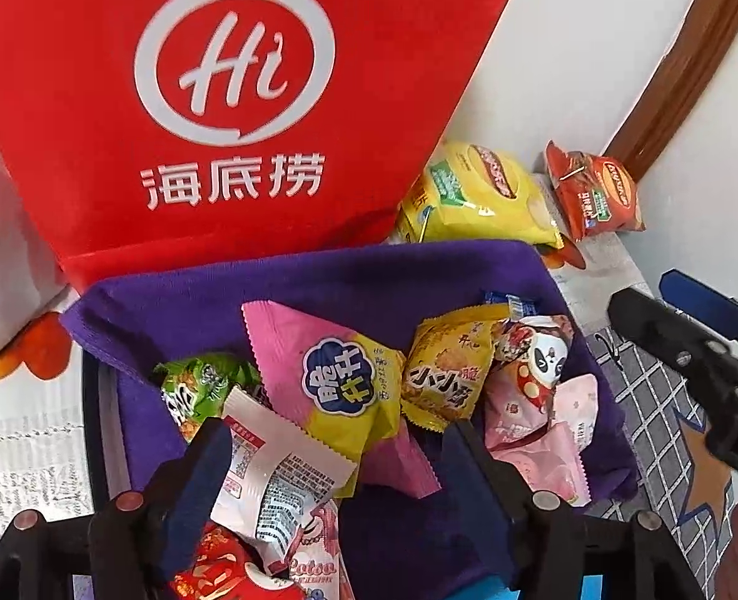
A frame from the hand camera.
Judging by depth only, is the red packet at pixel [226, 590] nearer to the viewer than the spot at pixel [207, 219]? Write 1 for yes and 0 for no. 1
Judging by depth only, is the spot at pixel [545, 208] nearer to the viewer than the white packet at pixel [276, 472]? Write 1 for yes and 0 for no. 0
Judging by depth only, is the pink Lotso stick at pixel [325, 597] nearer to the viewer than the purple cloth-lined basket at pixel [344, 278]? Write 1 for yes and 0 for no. 1
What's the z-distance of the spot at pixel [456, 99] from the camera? It's about 7.0 inches away.
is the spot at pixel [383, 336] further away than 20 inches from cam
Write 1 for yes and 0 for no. 0
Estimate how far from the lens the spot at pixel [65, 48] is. It's roughly 3.3 inches from the lens.
